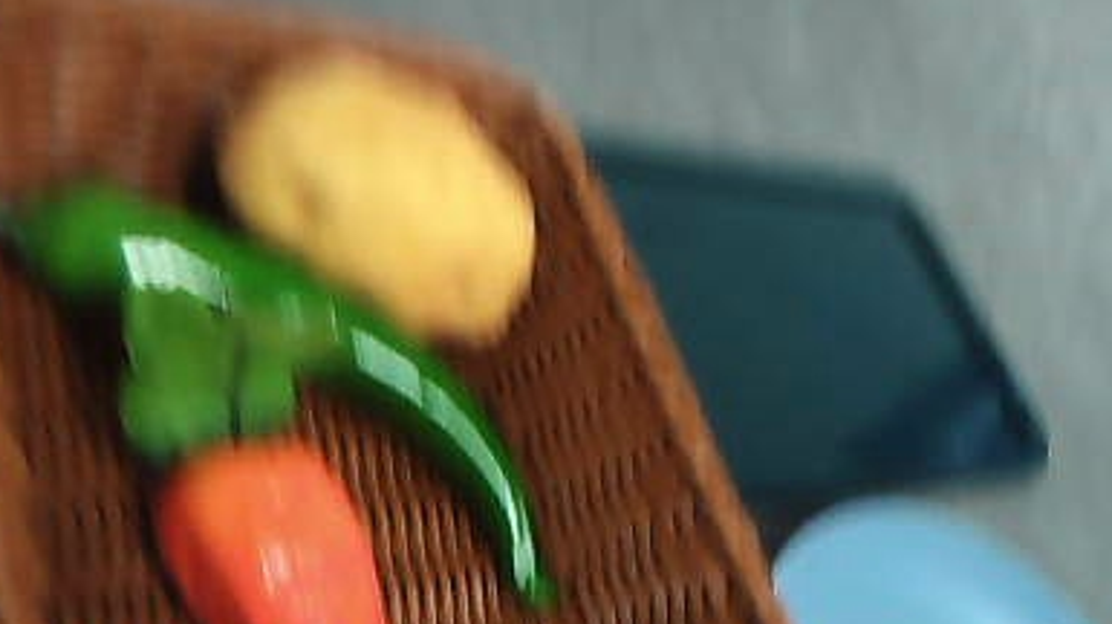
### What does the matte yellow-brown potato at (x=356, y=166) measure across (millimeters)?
87 millimeters

